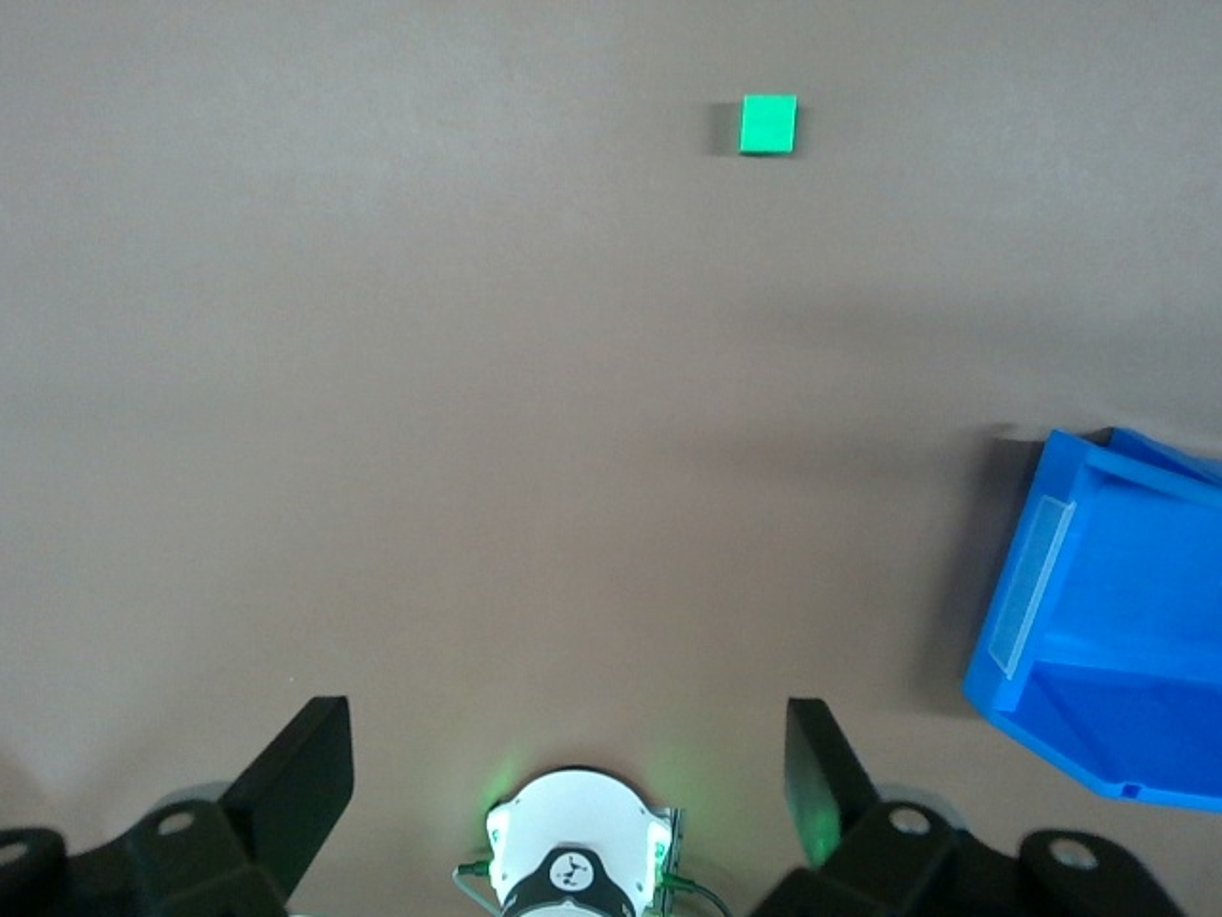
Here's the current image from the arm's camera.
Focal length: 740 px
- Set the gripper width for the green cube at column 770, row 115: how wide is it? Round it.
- 0.04 m
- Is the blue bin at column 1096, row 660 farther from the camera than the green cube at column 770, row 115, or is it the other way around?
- The blue bin
